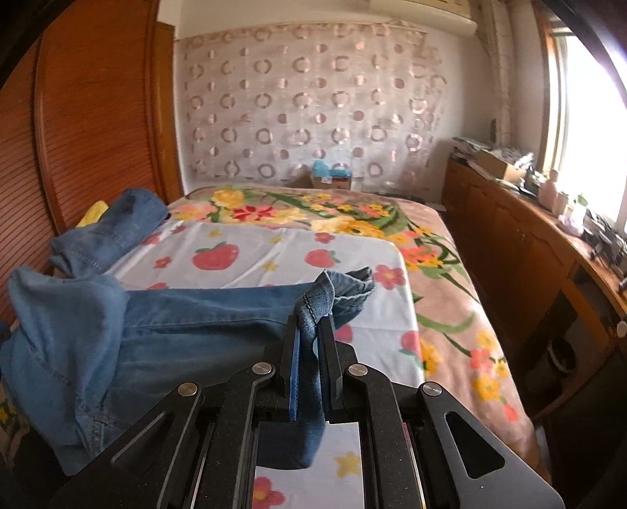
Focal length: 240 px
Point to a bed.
column 451, row 282
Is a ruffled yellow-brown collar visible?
no
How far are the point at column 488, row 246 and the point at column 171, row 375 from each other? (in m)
1.634 m
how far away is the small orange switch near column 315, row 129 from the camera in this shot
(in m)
no small orange switch in this image
